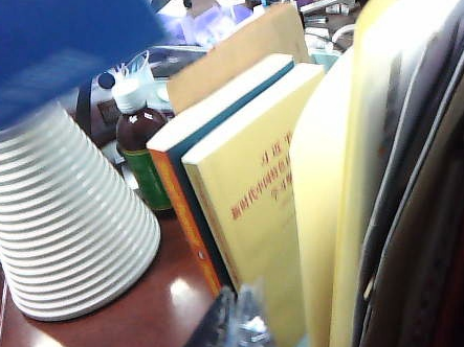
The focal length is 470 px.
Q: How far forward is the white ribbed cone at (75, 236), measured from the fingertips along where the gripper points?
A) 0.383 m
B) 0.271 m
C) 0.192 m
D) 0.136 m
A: B) 0.271 m
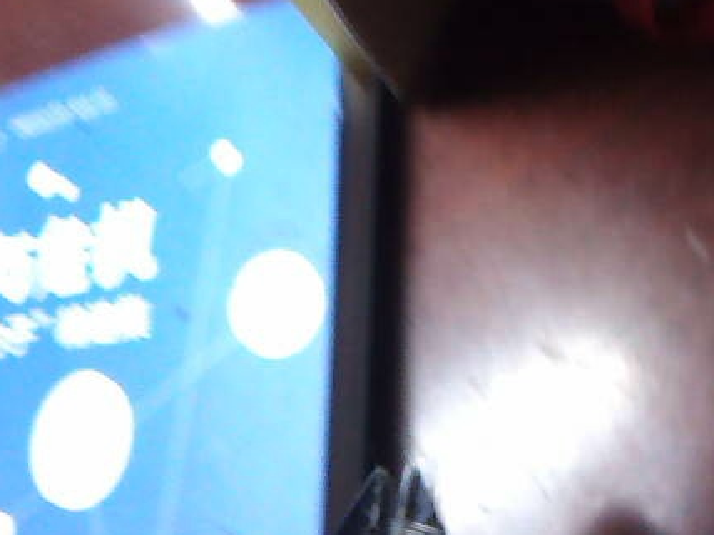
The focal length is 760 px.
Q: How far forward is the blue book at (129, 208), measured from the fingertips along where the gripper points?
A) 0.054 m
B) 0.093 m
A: B) 0.093 m
